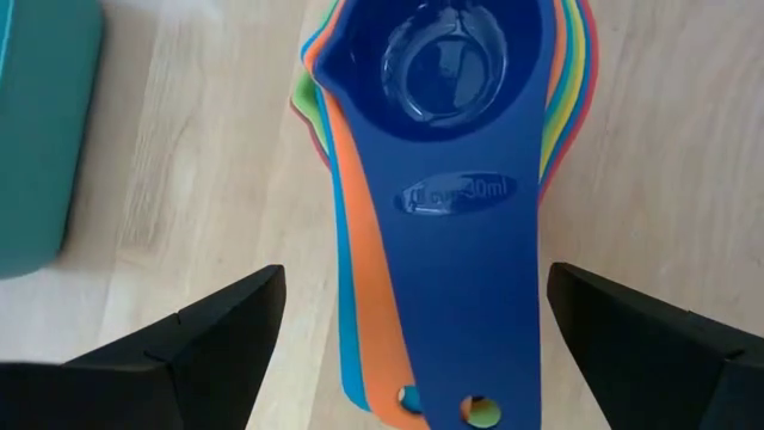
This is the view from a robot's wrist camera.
Q: how far are the fingertips from the teal basket at column 51, row 29? Tell me briefly.
Answer:
Looks like 9.2 inches.
Estimate depth: the dark blue top handle at column 423, row 123. Tell me briefly.
Answer:
Its depth is about 3.7 inches.
State the up/down offset of the dark blue top handle at column 423, row 123 from the gripper's pointing line in the gripper's own frame. Tell me briefly.
Answer:
Around 1.8 inches up, I think.
